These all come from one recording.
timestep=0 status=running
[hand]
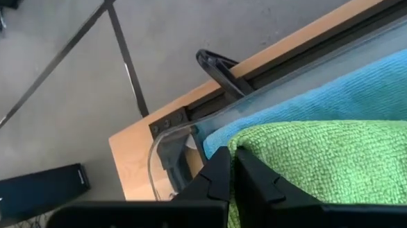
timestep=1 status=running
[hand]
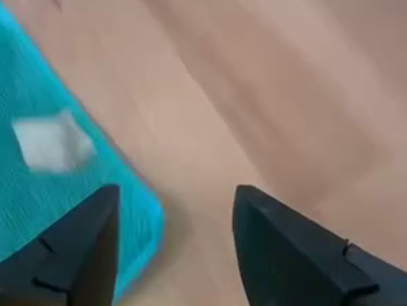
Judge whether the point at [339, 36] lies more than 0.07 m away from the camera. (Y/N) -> Y
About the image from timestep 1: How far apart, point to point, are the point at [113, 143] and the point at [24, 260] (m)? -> 0.10 m
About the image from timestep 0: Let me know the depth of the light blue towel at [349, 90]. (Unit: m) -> 0.16 m
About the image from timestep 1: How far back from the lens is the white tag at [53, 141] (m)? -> 0.18 m
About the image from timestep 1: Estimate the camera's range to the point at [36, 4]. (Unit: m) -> 0.19 m
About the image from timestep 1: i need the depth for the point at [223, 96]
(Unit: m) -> 0.16 m
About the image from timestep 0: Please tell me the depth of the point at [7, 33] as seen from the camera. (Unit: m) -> 2.66 m
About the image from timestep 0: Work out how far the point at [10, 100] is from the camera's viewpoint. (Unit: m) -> 2.73 m
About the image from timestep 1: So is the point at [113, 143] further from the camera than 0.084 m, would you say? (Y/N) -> Y
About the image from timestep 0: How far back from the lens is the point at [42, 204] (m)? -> 1.72 m
